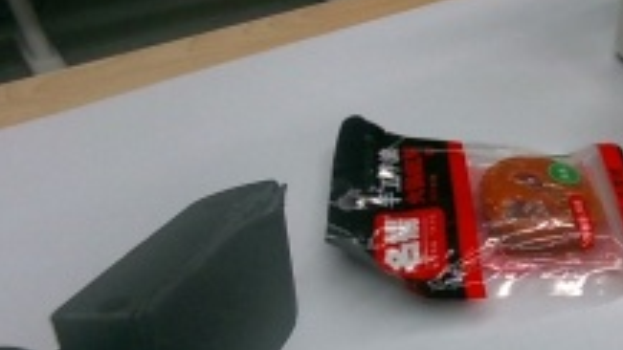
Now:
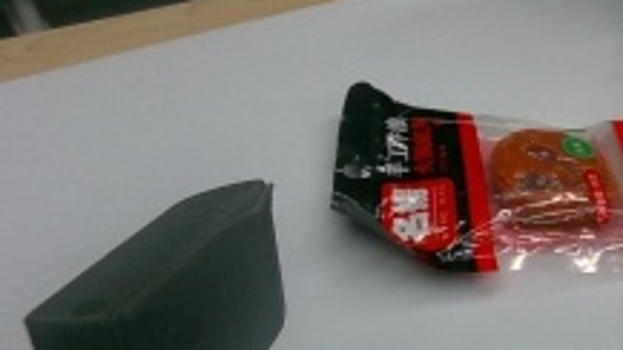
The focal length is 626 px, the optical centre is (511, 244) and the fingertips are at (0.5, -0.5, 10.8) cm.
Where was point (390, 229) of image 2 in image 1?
[383, 260]
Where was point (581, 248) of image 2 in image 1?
[567, 272]
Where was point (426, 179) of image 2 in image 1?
[417, 208]
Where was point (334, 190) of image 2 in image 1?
[328, 222]
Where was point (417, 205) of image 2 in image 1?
[409, 234]
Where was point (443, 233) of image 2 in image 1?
[433, 262]
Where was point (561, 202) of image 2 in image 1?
[547, 228]
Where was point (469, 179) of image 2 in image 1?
[458, 208]
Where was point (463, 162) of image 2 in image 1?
[453, 191]
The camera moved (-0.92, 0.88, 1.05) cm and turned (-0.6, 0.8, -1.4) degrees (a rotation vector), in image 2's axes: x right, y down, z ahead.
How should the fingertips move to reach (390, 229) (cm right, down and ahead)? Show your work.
Match in image 1: (383, 260)
Lens distortion: small
Corrected for the turn = (383, 260) rotated by (0.6, -0.8, 1.4) degrees = (374, 250)
Shift in y = 250 - 229 = 21 px
Pixels from centre = 250 - 244 = 6 px
Depth = (focal length × move down - pixels from centre × move ahead) / shift = (626 × 0.88 - 6 × 1.05) / 21 = (550.88 - 6.3) / 21 = 544.58 / 21 = 25.9 cm
Right of the camera = (x - centre x) × depth / focal length = (390 - 511) × 25.9 / 626 = -5.0 cm
Down from the camera = (y - centre y) × depth / focal length = (229 - 244) × 25.9 / 626 = -0.6 cm
From the fingertips = (right, down, depth) - fingertips = (-5.0, -0.6, 25.9) - (0.5, -0.5, 10.8) = (-5.5, -0.1, 15.1) cm
Is that point where the fingertips would close? no
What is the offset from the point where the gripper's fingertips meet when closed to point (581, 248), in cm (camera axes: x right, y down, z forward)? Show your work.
Match in image 1: (567, 272)
Lens distortion: small
Corrected for the turn = (567, 272) rotated by (0.6, -0.8, 1.4) degrees = (558, 267)
Shift in x = 558 - 581 = -23 px
Pixels from centre = 558 - 511 = 47 px
Depth = (focal length × move right - pixels from centre × move ahead) / shift = (626 × (-0.92) - 47 × 1.05) / (-23) = (-575.92 - 49.35) / (-23) = -625.27 / (-23) = 27.2 cm
Right of the camera = (x - centre x) × depth / focal length = (581 - 511) × 27.2 / 626 = 3.0 cm
Down from the camera = (y - centre y) × depth / focal length = (248 - 244) × 27.2 / 626 = 0.2 cm
From the fingertips = (right, down, depth) - fingertips = (3.0, 0.2, 27.2) - (0.5, -0.5, 10.8) = (2.5, 0.7, 16.4) cm
Is that point where the fingertips would close? no
